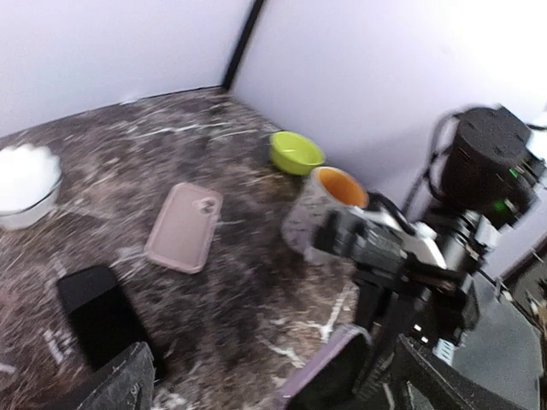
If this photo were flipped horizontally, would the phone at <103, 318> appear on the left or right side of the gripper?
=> Right
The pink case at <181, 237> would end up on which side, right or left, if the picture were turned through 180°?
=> Right
